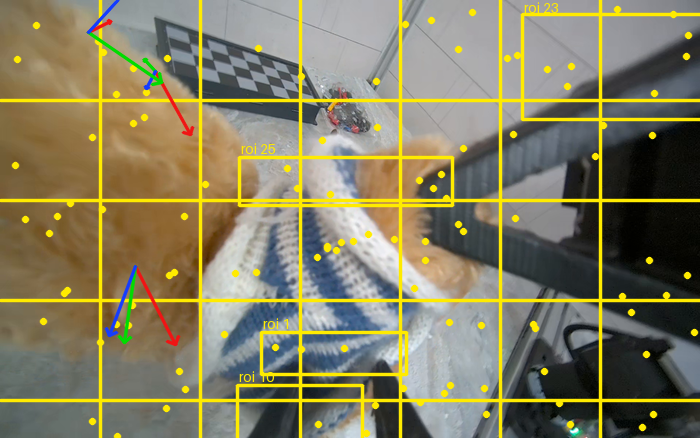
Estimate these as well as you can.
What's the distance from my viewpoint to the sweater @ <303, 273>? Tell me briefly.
Somewhere near 6.2 centimeters.
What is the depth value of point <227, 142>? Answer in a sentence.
It's about 8.3 centimeters away.
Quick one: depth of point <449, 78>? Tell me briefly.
Maybe 65.2 centimeters.
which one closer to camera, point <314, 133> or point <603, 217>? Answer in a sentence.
Point <603, 217> is closer.
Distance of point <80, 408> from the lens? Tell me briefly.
16.2 centimeters or so.
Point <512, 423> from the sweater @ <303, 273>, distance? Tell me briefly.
Just about 40.5 centimeters.
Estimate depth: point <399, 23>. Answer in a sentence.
The camera is 68.6 centimeters from point <399, 23>.
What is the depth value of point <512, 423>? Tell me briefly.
About 31.1 centimeters from the camera.
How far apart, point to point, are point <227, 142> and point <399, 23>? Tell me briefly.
Somewhere around 82.5 centimeters.
